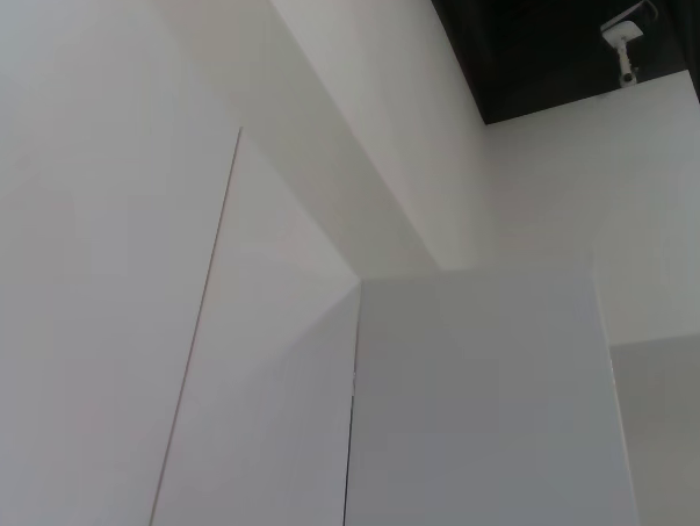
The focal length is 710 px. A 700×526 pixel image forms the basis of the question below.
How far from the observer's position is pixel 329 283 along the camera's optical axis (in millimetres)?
1093

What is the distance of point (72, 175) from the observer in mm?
643

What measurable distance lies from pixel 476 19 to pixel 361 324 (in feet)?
5.418

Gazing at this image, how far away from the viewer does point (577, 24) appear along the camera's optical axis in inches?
97.69

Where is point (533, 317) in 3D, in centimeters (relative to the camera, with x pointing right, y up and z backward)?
(27.4, -8.2, -106.3)

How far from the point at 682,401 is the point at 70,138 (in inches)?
68.31

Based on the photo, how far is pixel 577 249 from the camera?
2.270 metres

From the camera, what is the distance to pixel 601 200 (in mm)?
2331

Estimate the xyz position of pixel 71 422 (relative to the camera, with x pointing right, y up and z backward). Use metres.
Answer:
(-0.230, -0.132, -0.585)

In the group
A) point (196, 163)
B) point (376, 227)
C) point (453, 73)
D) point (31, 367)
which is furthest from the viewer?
point (453, 73)

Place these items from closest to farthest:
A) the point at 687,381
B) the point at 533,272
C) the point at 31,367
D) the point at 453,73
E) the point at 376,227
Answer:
the point at 31,367 < the point at 533,272 < the point at 376,227 < the point at 687,381 < the point at 453,73

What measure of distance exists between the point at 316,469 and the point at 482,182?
64.87 inches

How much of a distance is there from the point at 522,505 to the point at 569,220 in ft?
5.191

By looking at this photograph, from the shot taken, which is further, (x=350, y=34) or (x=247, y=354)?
(x=350, y=34)

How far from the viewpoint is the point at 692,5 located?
93.34 inches

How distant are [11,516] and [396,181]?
115.9 centimetres

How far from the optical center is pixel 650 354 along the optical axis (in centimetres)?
198.4

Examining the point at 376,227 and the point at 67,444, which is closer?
the point at 67,444

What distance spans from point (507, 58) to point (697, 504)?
1.601 m

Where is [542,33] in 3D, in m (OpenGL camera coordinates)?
(0.675, 0.807, -2.517)

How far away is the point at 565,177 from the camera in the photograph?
2444 mm

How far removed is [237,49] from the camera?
996mm
